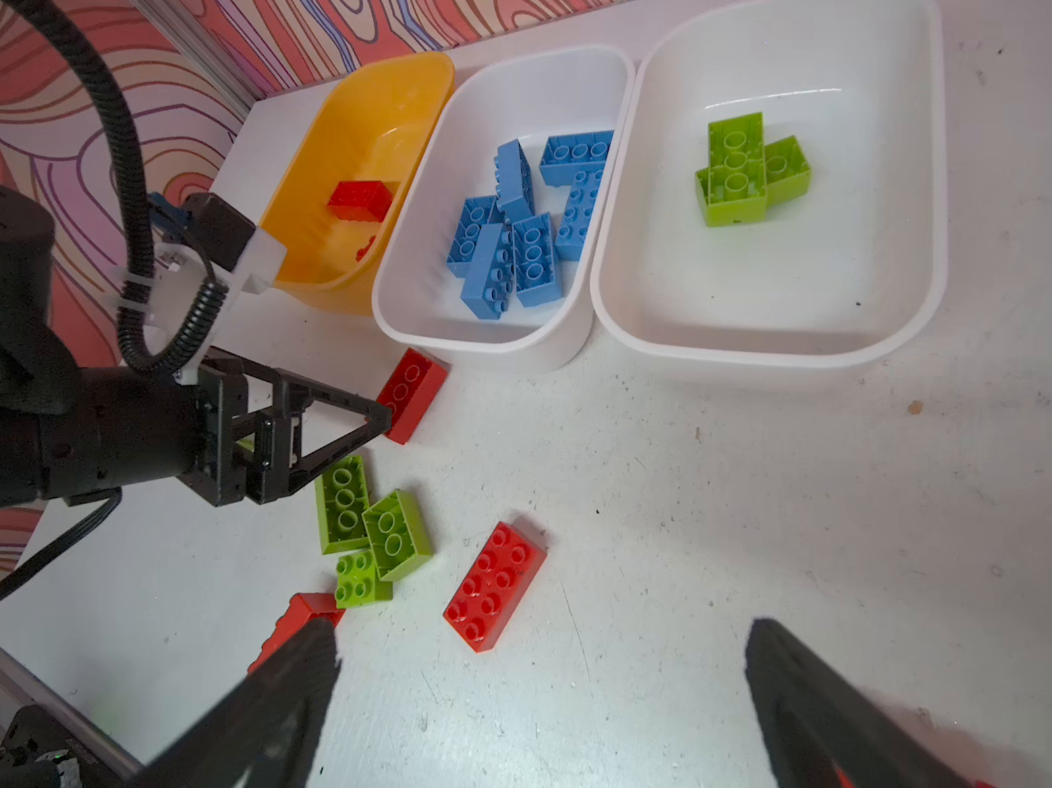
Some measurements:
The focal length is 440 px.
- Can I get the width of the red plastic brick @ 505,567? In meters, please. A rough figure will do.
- 0.03 meters.
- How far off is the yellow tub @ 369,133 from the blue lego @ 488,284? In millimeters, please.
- 291 millimeters.
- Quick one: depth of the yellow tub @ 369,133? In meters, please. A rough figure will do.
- 0.49 meters.
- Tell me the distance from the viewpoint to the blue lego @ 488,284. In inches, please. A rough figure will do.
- 13 inches.
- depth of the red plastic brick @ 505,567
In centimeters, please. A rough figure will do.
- 27 centimeters.
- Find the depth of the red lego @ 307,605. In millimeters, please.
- 297 millimeters.
